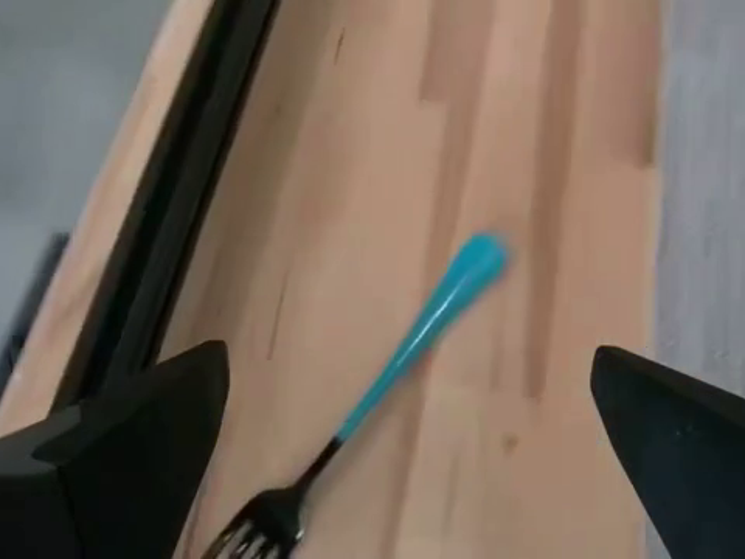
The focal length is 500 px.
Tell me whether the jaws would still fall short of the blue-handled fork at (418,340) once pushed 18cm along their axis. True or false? false
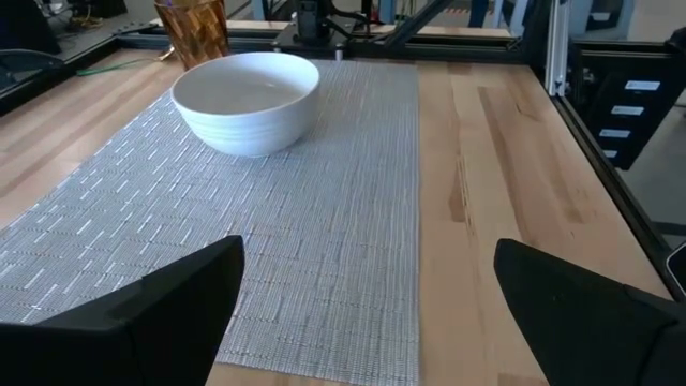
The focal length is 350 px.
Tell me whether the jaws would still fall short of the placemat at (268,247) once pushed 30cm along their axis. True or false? false
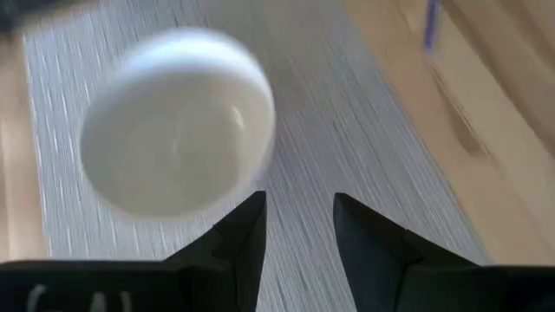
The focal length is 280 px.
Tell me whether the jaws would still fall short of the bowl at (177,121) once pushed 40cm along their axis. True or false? false
